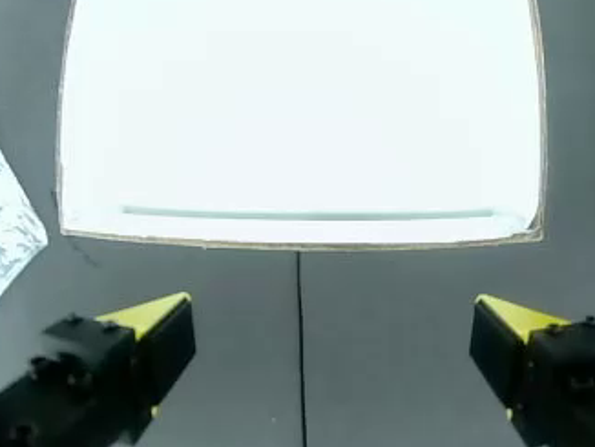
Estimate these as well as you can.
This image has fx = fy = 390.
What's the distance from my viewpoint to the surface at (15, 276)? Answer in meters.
0.40 meters
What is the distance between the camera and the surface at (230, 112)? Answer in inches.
10 inches
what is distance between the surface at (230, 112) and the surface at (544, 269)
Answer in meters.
0.34 meters
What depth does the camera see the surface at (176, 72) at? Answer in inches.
10 inches
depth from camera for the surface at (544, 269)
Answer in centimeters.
34 centimeters
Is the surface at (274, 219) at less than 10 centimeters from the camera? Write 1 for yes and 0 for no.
0
